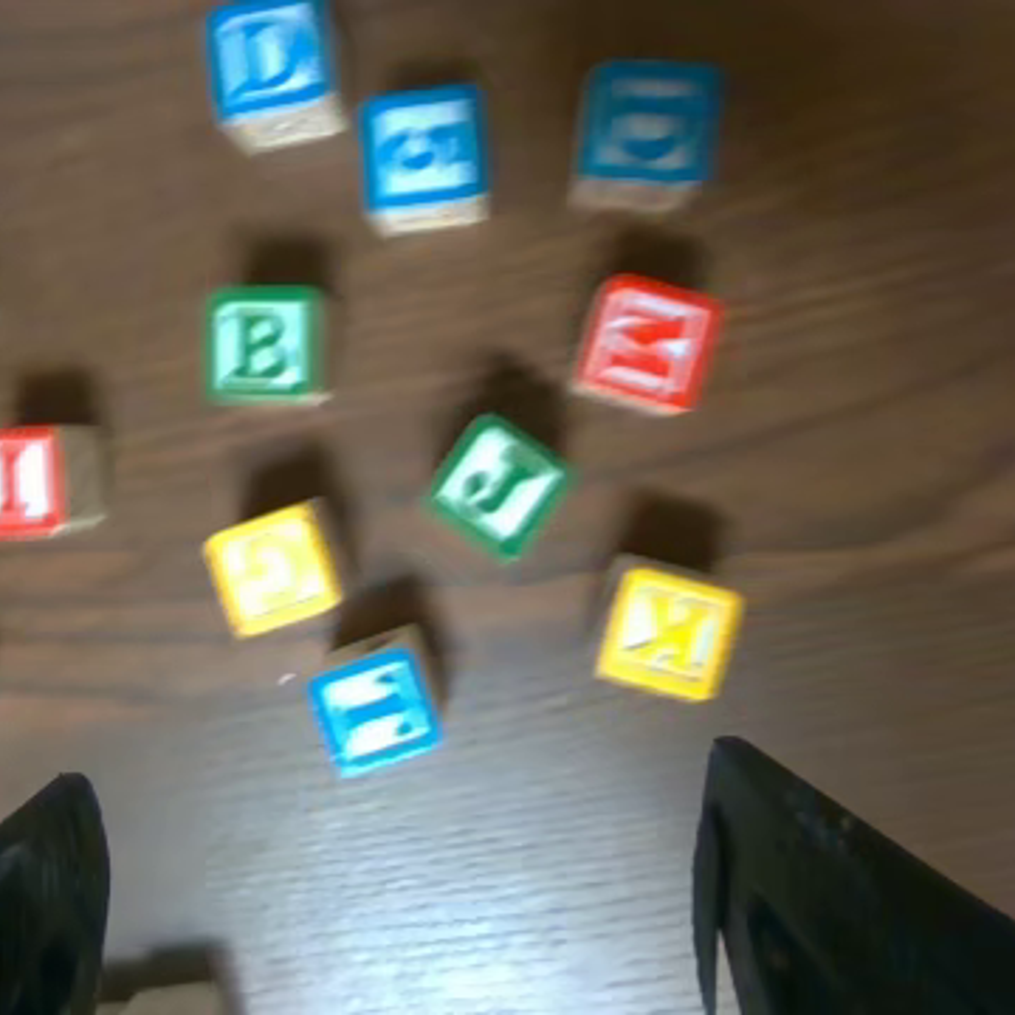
If you trim the photo inward from its right edge, which gets cut off first, the green-edged cube at column 503, row 480 or the yellow-faced cube at column 269, row 562? -> The green-edged cube.
If the camera swivels sideways, in which direction, left or right, is the yellow-faced cube at column 269, row 562 lost before it is ever centred? -> Right.
